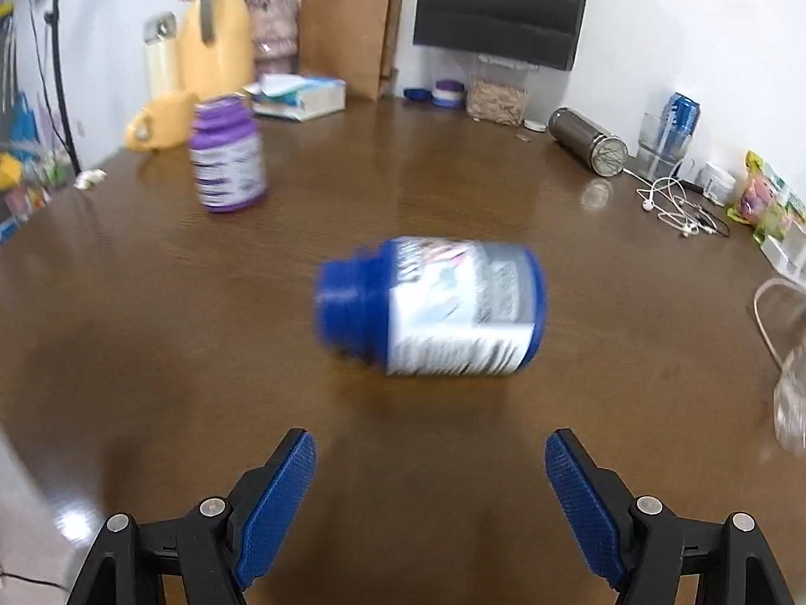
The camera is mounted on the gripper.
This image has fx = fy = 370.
### The steel flask is fixed in place; which horizontal direction should the purple bottle at (229, 160) be shifted to reach it?
right

### With the gripper camera view in mind, would the blue bottle at (436, 308) be wider than 0.1 m?
no

### Tell me whether the blue bottle at (436, 308) is left or right of the steel flask in the image.
left

### The steel flask is the target. Does the blue bottle at (436, 308) need to go farther from the camera or closer to it to reach it? Answer with one word.
farther

### To reach the blue bottle at (436, 308), which is stationary, would the purple bottle at (229, 160) move closer to the camera or farther from the camera?
closer

